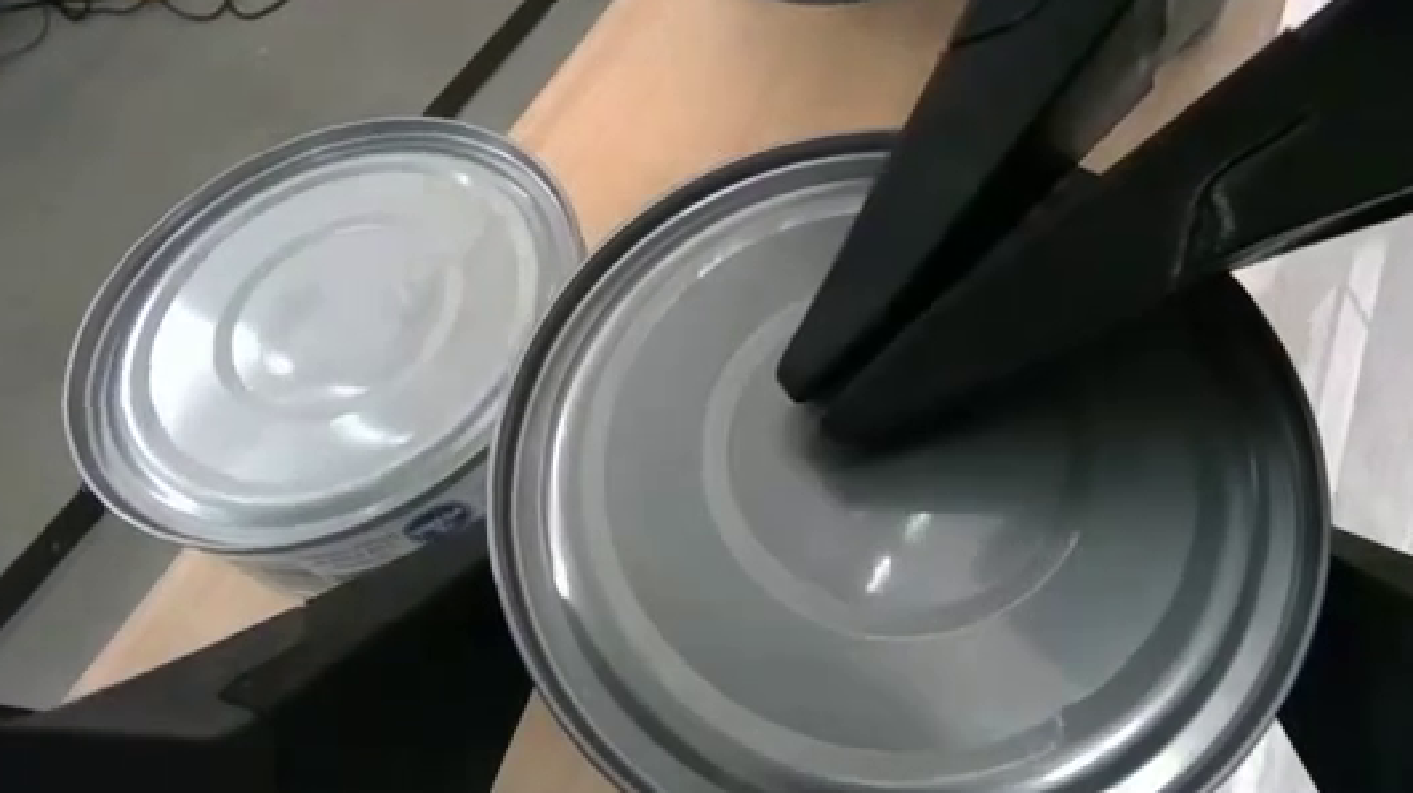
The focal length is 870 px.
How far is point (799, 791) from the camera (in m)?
0.08
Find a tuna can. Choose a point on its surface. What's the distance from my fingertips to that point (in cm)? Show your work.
Where the fingertips would meet: pixel (893, 536), depth ~ 11.0 cm
Tuna can: pixel (940, 645), depth ~ 8.3 cm
Forward = object depth - fingertip depth = 8.3 - 11.0 = -2.7 cm
Right of the fingertips ~ 0.2 cm
Down from the fingertips ~ 0.6 cm
Total distance = sqrt(forward**2 + right**2 + down**2) = sqrt((-2.7)**2 + 0.2**2 + 0.6**2) = 2.8 cm
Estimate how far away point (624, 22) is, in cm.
26.9
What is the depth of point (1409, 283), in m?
0.37
